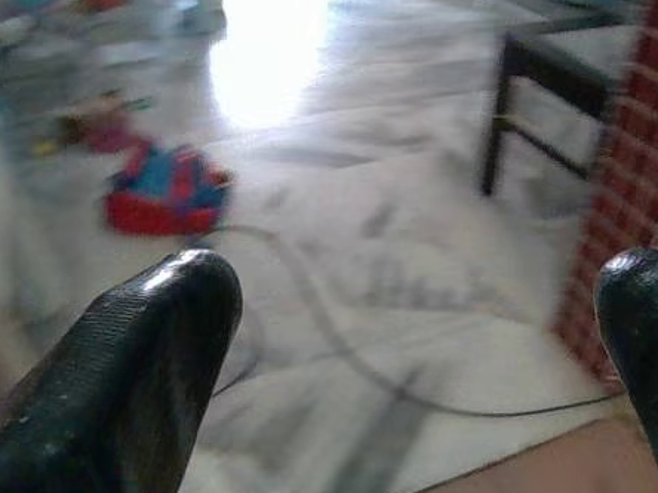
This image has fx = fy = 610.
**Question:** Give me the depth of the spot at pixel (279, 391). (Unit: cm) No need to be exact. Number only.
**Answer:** 100

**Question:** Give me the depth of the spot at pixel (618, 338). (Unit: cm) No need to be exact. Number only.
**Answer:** 9

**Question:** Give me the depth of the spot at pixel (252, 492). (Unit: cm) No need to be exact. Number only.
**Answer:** 87

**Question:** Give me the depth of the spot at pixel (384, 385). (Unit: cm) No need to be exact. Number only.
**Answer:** 100

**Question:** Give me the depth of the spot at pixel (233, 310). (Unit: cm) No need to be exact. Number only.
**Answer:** 10

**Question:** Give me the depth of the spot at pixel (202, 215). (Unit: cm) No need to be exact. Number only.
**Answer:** 131

